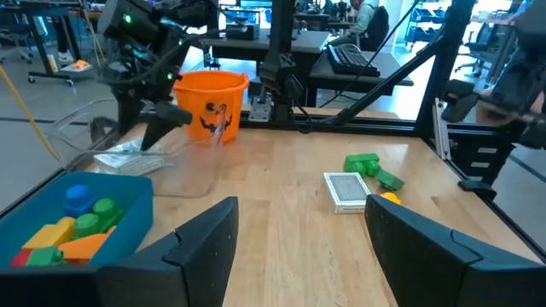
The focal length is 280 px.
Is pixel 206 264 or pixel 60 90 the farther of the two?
pixel 60 90

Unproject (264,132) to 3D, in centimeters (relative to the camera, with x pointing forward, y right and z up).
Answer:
(68.0, -2.5, 5.8)

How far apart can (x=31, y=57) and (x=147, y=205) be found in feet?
18.298

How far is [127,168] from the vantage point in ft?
1.572

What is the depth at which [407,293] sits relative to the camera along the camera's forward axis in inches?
3.10

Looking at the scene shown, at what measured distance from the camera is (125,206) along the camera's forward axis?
384mm

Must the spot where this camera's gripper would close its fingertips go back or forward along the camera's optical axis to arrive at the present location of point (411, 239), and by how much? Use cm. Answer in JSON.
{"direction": "back", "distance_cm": 3.4}

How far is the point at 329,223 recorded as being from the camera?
41.2 cm

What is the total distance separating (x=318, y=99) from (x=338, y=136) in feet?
1.221

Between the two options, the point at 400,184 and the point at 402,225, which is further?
the point at 400,184

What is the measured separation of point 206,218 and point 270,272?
27.9cm

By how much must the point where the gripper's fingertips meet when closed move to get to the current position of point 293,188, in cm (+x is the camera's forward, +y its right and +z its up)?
(37.7, 2.1, -3.8)

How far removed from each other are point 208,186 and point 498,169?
0.749 metres

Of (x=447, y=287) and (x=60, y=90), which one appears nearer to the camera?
(x=447, y=287)

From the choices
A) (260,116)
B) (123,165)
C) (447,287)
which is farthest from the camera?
(260,116)

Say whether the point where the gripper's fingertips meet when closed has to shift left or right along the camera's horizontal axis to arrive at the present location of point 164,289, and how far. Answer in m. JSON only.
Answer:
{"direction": "left", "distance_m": 0.031}

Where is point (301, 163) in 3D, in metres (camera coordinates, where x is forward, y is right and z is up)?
(0.565, 0.054, -0.014)

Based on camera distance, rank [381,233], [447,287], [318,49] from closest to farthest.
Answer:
[447,287], [381,233], [318,49]

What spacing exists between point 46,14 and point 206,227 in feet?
15.384

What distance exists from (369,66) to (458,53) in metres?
0.371

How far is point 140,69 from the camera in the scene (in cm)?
41.2

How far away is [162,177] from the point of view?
1.619 ft

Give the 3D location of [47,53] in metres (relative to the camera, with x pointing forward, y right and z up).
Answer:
(3.567, -2.976, 1.347)

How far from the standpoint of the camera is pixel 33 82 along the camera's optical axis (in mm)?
3600

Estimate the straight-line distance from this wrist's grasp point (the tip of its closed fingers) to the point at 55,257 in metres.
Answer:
0.285

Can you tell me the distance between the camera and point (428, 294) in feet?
0.227

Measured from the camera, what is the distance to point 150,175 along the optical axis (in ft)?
1.630
